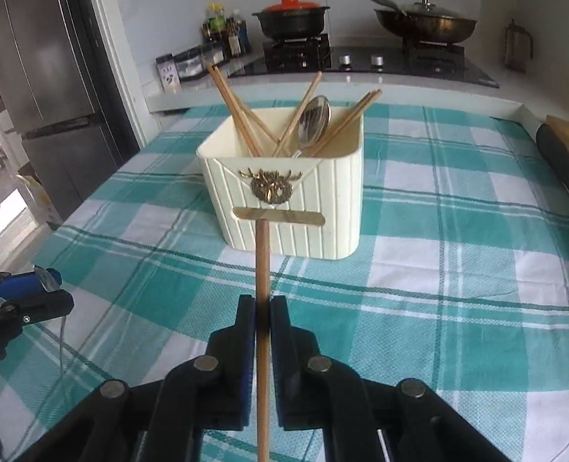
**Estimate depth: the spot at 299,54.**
83.1cm

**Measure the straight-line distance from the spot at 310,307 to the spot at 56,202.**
172.5cm

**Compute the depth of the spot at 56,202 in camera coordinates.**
137.3cm

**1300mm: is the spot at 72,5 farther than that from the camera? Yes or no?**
no

